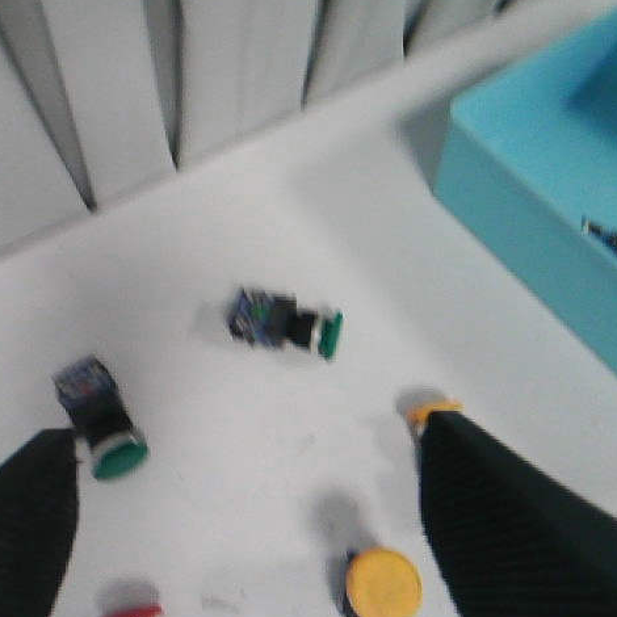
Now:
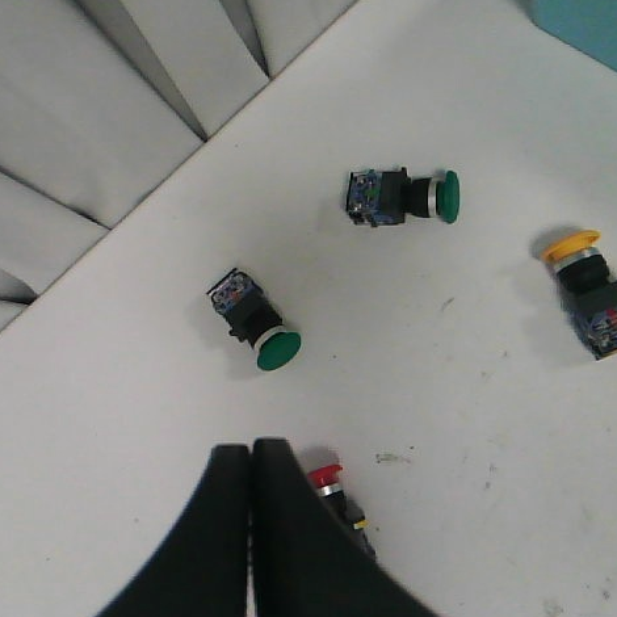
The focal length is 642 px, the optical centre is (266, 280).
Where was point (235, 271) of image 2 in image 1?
[92, 360]
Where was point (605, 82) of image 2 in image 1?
[484, 262]
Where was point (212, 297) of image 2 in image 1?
[58, 384]
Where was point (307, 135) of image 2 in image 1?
[202, 235]
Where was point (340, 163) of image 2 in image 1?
[229, 273]
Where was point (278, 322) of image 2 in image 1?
[127, 427]
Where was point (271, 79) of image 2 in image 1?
[177, 167]
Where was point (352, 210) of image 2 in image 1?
[235, 326]
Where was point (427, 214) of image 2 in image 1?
[307, 346]
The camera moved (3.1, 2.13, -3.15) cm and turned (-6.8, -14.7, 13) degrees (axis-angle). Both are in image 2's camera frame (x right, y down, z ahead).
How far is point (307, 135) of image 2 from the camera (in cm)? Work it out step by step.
In image 1: (202, 235)
Lens distortion: small
Without the rotation = (202, 235) rotated by (6.8, 14.7, -13) degrees = (349, 154)
Shift in x = 349 - 307 = 42 px
Pixels from centre = 349 - 266 = 83 px
Depth = (focal length * move right - pixels from centre * move ahead) / shift = (642 * 3.1 - 83 * (-3.15)) / 42 = (1990.2 - (-261.45)) / 42 = 2251.65 / 42 = 53.6 cm
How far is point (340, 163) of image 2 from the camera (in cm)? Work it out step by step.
In image 1: (229, 273)
Lens distortion: small
Without the rotation = (229, 273) rotated by (6.8, 14.7, -13) degrees = (385, 185)
Shift in x = 385 - 340 = 45 px
Pixels from centre = 385 - 266 = 119 px
Depth = (focal length * move right - pixels from centre * move ahead) / shift = (642 * 3.1 - 119 * (-3.15)) / 45 = (1990.2 - (-374.85)) / 45 = 2365.05 / 45 = 52.6 cm
